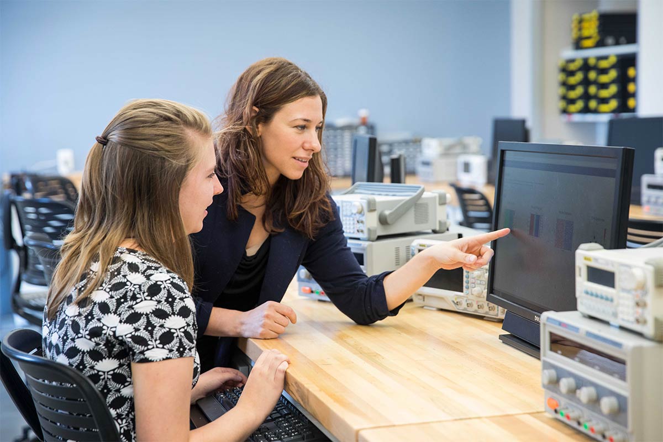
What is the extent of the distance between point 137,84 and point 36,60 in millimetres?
765

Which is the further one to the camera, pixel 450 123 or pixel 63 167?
pixel 450 123

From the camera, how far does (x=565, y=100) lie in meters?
6.10

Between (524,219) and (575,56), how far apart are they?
4857mm

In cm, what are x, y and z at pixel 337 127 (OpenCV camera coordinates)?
(5, -76, 569)

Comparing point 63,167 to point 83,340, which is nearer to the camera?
point 83,340

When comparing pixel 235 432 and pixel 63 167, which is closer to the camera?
pixel 235 432

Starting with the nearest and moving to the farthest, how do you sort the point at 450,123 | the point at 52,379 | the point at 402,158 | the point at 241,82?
the point at 52,379 < the point at 241,82 < the point at 402,158 < the point at 450,123

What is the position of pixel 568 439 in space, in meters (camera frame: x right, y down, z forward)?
(0.35, 0.32, 1.04)

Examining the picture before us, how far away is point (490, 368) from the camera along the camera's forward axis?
54.1 inches

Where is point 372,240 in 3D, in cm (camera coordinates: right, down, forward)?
(12, 6, 202)

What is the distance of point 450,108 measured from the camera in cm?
660

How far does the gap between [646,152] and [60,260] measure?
3571 millimetres

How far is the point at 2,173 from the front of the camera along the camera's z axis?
546 centimetres

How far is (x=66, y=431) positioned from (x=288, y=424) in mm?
434

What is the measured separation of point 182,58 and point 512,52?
3054mm

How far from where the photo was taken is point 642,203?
3.73 metres

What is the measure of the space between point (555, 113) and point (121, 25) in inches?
148

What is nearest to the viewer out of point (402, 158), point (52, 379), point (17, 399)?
point (52, 379)

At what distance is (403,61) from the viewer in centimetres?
642

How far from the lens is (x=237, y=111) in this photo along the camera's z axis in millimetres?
1791

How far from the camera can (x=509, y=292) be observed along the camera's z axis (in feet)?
5.08

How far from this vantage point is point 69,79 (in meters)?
5.54
